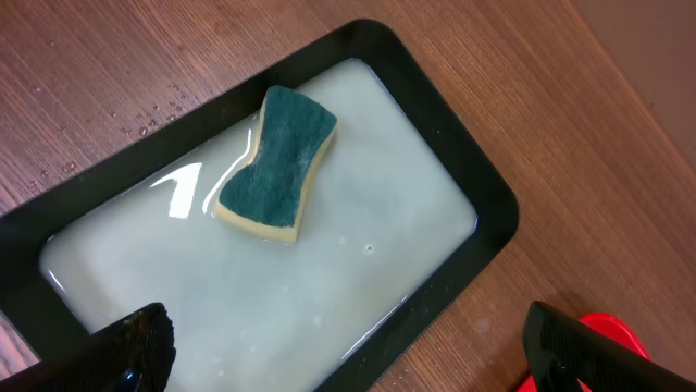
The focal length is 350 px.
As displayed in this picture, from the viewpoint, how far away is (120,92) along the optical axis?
0.748 ft

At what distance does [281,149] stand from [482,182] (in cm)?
15.0

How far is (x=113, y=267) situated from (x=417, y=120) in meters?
0.230

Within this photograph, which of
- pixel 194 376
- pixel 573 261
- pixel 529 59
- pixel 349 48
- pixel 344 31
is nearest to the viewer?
pixel 194 376

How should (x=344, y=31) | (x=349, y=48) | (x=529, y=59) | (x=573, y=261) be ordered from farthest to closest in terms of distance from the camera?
(x=529, y=59), (x=573, y=261), (x=349, y=48), (x=344, y=31)

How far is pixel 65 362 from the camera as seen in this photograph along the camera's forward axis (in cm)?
6.3

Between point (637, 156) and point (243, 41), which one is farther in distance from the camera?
point (637, 156)

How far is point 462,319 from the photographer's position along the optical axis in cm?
26.8

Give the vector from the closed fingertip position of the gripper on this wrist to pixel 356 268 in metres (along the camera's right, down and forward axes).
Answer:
(0.007, 0.017, 0.153)

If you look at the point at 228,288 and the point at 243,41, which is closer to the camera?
the point at 228,288

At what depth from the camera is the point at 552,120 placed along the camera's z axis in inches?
13.28

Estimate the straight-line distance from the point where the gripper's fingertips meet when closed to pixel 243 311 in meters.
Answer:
0.148

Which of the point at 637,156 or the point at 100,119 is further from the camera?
the point at 637,156

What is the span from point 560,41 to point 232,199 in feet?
1.196

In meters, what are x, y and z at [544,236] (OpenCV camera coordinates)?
(0.171, 0.035, 0.306)

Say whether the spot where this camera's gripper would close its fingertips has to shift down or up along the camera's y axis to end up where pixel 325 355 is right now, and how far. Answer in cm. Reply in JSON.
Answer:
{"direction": "down", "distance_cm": 7.0}

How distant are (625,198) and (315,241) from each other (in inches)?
12.34

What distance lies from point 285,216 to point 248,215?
2.2 cm

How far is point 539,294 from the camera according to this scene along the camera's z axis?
0.961 feet

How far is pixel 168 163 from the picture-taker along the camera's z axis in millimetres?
224

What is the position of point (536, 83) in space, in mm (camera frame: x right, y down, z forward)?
(183, -110, 341)

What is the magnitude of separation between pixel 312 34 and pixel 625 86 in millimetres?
343

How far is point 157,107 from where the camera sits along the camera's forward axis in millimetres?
233

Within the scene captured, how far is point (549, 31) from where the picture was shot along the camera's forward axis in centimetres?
36.0

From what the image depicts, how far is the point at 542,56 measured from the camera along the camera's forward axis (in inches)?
13.80

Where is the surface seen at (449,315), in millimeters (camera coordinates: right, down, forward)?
(77, 89, 265)

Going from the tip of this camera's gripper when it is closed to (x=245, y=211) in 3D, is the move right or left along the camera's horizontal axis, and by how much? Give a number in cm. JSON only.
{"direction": "left", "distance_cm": 6.0}
